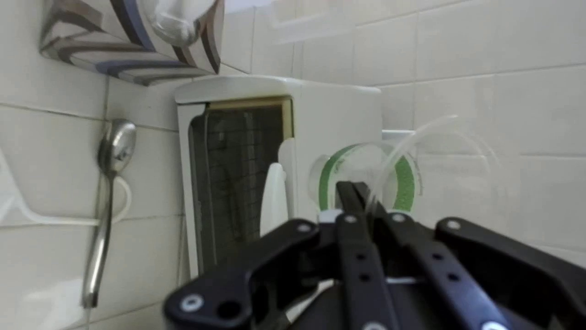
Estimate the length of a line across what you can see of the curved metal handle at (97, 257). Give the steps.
True size: about 14.5 cm
Edge pixels: (87, 308), (113, 178)
Size in pixels = sqrt((113 - 87)^2 + (308 - 178)^2) = 133 px
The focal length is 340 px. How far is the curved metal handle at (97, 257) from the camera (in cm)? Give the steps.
Distance from the camera = focal length * true size / size in pixels = 340 * 14.5 / 133 = 37.1 cm
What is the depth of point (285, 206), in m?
0.319
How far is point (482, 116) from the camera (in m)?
0.465
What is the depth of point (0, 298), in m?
0.311
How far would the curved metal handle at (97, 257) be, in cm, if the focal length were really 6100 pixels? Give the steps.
Distance from the camera = focal length * true size / size in pixels = 6100 * 14.5 / 133 = 665.0 cm
